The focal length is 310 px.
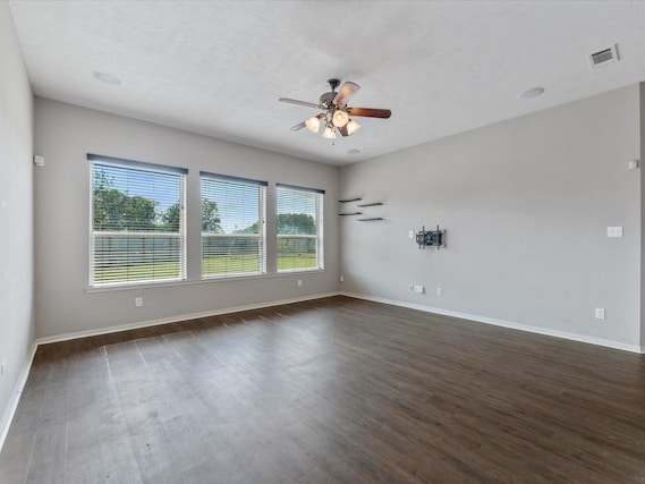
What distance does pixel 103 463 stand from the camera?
1.79 metres

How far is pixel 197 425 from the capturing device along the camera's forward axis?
2117mm

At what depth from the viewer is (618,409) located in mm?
2145

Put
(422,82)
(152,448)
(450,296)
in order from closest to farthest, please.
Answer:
(152,448)
(422,82)
(450,296)

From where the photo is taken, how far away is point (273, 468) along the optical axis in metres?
1.70

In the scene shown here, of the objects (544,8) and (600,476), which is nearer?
(600,476)

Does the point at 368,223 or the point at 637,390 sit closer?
the point at 637,390

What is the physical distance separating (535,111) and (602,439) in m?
3.84

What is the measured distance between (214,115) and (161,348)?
305 cm

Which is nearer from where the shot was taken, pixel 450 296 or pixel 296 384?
pixel 296 384

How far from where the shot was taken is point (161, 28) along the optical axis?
254cm

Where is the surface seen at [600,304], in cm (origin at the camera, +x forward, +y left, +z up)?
(350, -331, -74)

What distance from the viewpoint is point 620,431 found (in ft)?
6.24

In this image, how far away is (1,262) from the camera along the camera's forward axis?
221 centimetres

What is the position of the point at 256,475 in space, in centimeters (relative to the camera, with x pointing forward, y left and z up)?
(165, 34, -125)

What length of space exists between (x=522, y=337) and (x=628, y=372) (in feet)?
3.67

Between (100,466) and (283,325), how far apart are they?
280 centimetres

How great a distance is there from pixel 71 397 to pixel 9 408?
344 mm

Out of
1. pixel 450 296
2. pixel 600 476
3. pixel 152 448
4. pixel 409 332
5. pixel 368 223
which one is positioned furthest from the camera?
pixel 368 223

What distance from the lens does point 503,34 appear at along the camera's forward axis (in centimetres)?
249

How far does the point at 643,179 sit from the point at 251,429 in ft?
15.1

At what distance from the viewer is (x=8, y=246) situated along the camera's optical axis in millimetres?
2446

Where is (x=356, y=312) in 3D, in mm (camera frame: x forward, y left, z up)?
(5247, -603, -1208)
